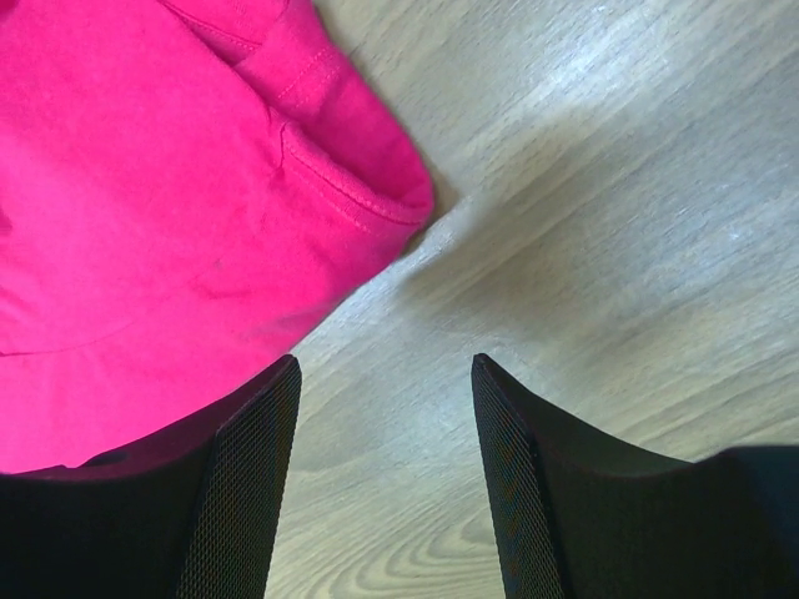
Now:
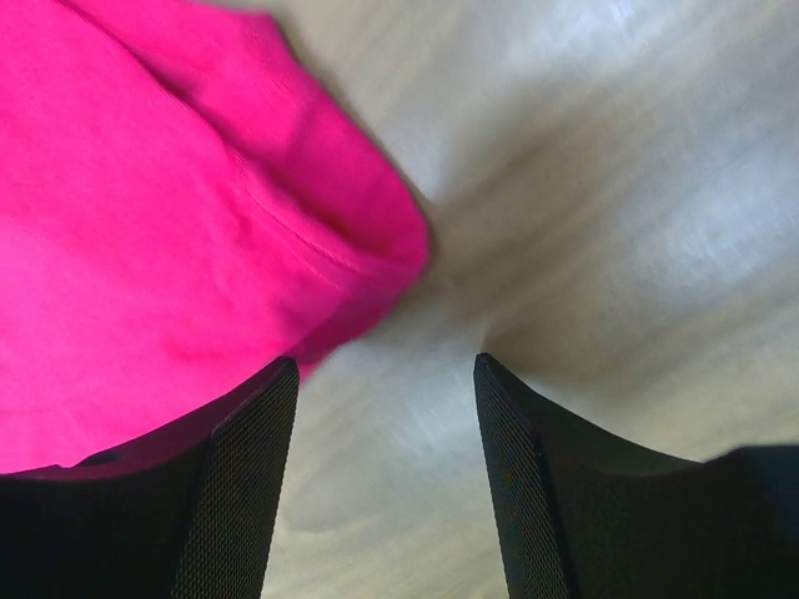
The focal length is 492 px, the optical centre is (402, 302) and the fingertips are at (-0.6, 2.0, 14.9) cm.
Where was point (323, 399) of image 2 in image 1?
[329, 342]
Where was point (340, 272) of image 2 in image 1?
[362, 212]
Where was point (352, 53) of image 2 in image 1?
[375, 33]
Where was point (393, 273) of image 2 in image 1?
[405, 215]
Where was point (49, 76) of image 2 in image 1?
[110, 42]
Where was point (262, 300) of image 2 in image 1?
[292, 238]
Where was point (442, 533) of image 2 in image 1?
[429, 469]
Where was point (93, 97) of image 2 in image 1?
[148, 62]
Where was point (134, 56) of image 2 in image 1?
[189, 29]
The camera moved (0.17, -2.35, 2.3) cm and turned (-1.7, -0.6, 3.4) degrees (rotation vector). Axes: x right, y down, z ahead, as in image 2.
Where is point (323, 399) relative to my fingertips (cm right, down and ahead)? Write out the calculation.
Same point in image 1: (329, 342)
Lens distortion: small
Without the rotation = (329, 342) rotated by (1.7, 0.6, -3.4) degrees = (336, 331)
Disparity in y = 331 - 399 = -68 px
Pixels from centre = 331 - 302 = 29 px
Depth = (focal length * move down - pixels from centre * move ahead) / disparity = (492 * (-2.35) - 29 * 2.3) / (-68) = (-1156.2 - 66.7) / (-68) = -1222.9 / (-68) = 18.0 cm
Right of the camera = (x - centre x) * depth / focal length = (323 - 402) * 18.0 / 492 = -2.9 cm
Down from the camera = (y - centre y) * depth / focal length = (399 - 302) * 18.0 / 492 = 3.5 cm
Offset = (right, down, depth) - fingertips = (-2.9, 3.5, 18.0) - (-0.6, 2.0, 14.9) = (-2.3, 1.5, 3.1) cm
Is that point where the fingertips would close? no
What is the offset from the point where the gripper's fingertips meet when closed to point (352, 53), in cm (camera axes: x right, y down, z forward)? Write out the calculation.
Same point in image 1: (375, 33)
Lens distortion: small
Without the rotation = (375, 33) rotated by (1.7, 0.6, -3.4) degrees = (363, 16)
Disparity in y = 16 - 53 = -37 px
Pixels from centre = 16 - 302 = -286 px
Depth = (focal length * move down - pixels from centre * move ahead) / disparity = (492 * (-2.35) - (-286) * 2.3) / (-37) = (-1156.2 - (-657.8)) / (-37) = -498.4 / (-37) = 13.5 cm
Right of the camera = (x - centre x) * depth / focal length = (352 - 402) * 13.5 / 492 = -1.4 cm
Down from the camera = (y - centre y) * depth / focal length = (53 - 302) * 13.5 / 492 = -6.8 cm
Offset = (right, down, depth) - fingertips = (-1.4, -6.8, 13.5) - (-0.6, 2.0, 14.9) = (-0.8, -8.8, -1.4) cm
Is that point where the fingertips would close? no
